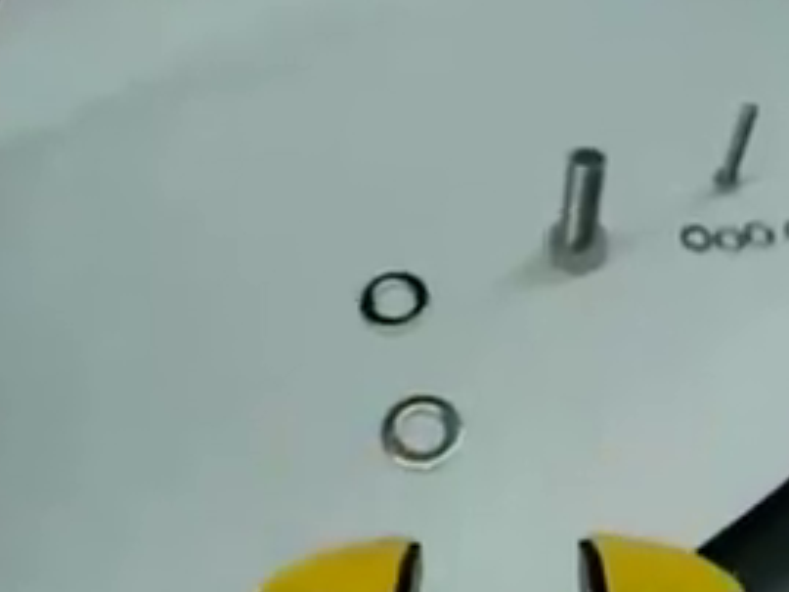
1. Would shifting the thinner stud @ (x=734, y=148) a little to the left in the picture bring it closer to the dark washer @ (x=394, y=300) there?
yes
2. In a horizontally flipped copy of this image, which side of the silver washer @ (x=420, y=426) would the thinner stud @ (x=734, y=148) be on, left or right?
left
3. Is this statement true or false: the thick threaded stud @ (x=579, y=206) is not to the right of the silver washer @ (x=420, y=426)?
false
4. If the photo were cut vertically halfway between the dark washer @ (x=394, y=300) and the thick threaded stud @ (x=579, y=206), would the thick threaded stud @ (x=579, y=206) be on the left or right piece?
right
5. Scrolling through this picture from its upper end, which of the silver washer @ (x=420, y=426) or the dark washer @ (x=394, y=300) do you come across first?
the dark washer
